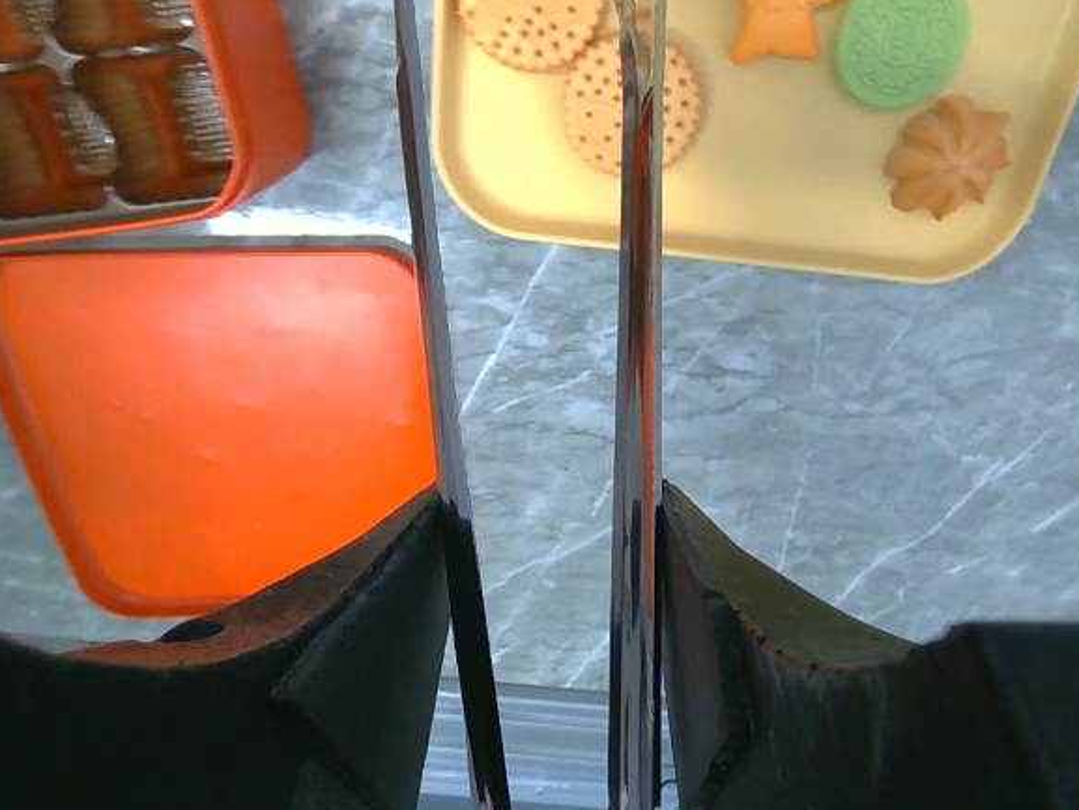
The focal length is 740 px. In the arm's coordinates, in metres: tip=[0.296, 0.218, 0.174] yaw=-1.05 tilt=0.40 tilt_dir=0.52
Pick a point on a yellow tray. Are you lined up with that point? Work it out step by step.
Yellow tray: pixel (778, 184)
Spot straight below the gripper: (568, 271)
Error right in the picture ≈ 0.079 m
Error up in the picture ≈ 0.034 m
Picture right, in the arm's axes = (cos(yaw), sin(yaw)) = (cos(-1.05), sin(-1.05)) = (0.498, -0.867)
Picture up, in the arm's axes = (-sin(yaw), cos(yaw)) = (0.867, 0.498)
Move = error right × picture right + error up × picture up = 0.079 × (0.498, -0.867) + 0.034 × (0.867, 0.498) = (0.069, -0.052) m
New position = tip + move = (0.296, 0.218) + (0.069, -0.052) = (0.365, 0.166) m
Length of the move = √(0.069² + (-0.052)²) = 0.086 m
Lined up (within 0.02 m)? 0.086 ≥ 0.02, so no
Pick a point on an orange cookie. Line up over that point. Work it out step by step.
Orange cookie: pixel (533, 15)
Spot straight below the gripper: (568, 271)
Error right in the picture ≈ -0.011 m
Error up in the picture ≈ 0.090 m
Picture right, in the arm's axes = (cos(yaw), sin(yaw)) = (cos(-1.05), sin(-1.05)) = (0.498, -0.867)
Picture up, in the arm's axes = (-sin(yaw), cos(yaw)) = (0.867, 0.498)
Move = error right × picture right + error up × picture up = -0.011 × (0.498, -0.867) + 0.090 × (0.867, 0.498) = (0.073, 0.054) m
New position = tip + move = (0.296, 0.218) + (0.073, 0.054) = (0.369, 0.272) m
Length of the move = √(0.073² + 0.054²) = 0.091 m
Lined up already (within 0.02 m)? 0.091 ≥ 0.02, so no
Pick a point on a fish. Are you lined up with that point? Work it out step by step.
Fish: pixel (775, 0)
Spot straight below the gripper: (568, 271)
Error right in the picture ≈ 0.068 m
Error up in the picture ≈ 0.095 m
Picture right, in the arm's axes = (cos(yaw), sin(yaw)) = (cos(-1.05), sin(-1.05)) = (0.498, -0.867)
Picture up, in the arm's axes = (-sin(yaw), cos(yaw)) = (0.867, 0.498)
Move = error right × picture right + error up × picture up = 0.068 × (0.498, -0.867) + 0.095 × (0.867, 0.498) = (0.116, -0.012) m
New position = tip + move = (0.296, 0.218) + (0.116, -0.012) = (0.412, 0.206) m
Length of the move = √(0.116² + (-0.012)²) = 0.117 m
Lined up (within 0.02 m)? 0.117 ≥ 0.02, so no
